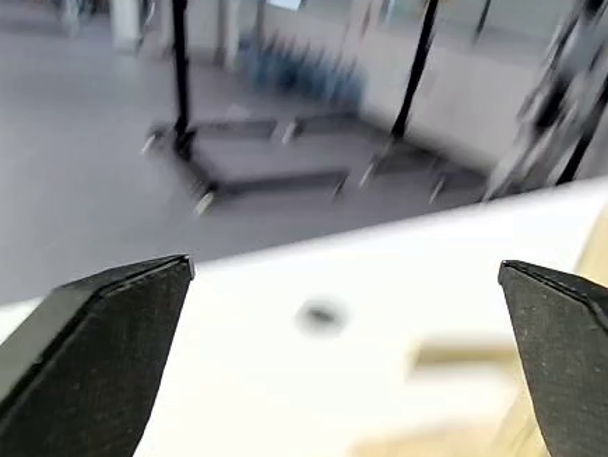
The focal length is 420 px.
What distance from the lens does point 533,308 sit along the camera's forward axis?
0.262 feet

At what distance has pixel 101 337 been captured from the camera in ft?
0.233

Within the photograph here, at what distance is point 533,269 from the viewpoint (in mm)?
85

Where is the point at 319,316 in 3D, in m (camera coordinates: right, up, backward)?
(0.019, -0.104, -0.498)

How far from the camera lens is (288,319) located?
1.604 ft

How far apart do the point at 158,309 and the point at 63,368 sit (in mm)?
27

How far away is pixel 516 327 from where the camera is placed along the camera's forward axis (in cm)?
8.8

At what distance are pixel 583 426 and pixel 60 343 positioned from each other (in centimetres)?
7.9

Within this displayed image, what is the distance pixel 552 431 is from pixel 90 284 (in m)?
0.085

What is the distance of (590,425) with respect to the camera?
60 mm

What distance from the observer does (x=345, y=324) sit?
19.23 inches

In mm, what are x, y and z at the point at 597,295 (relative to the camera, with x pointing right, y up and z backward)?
(49, -11, -65)

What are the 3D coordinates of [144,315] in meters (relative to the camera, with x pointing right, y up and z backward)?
(-0.030, -0.016, -0.084)

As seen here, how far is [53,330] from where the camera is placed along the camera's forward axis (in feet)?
0.216

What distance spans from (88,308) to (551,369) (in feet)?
0.258

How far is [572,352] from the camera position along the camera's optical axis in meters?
0.066
